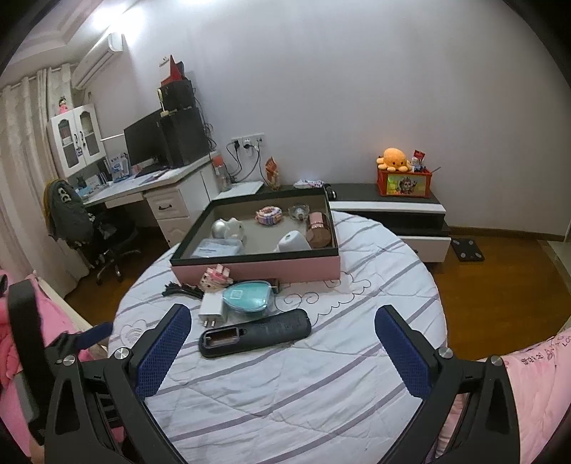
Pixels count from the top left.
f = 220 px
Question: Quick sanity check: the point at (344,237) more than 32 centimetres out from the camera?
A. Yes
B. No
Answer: A. Yes

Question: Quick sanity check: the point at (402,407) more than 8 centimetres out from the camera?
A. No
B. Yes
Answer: B. Yes

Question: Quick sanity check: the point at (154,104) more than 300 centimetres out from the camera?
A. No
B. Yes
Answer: A. No

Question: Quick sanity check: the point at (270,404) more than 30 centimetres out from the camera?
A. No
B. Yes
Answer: A. No

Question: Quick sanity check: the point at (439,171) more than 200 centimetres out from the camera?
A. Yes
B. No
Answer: B. No

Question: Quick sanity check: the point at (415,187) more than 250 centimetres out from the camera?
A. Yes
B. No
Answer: B. No

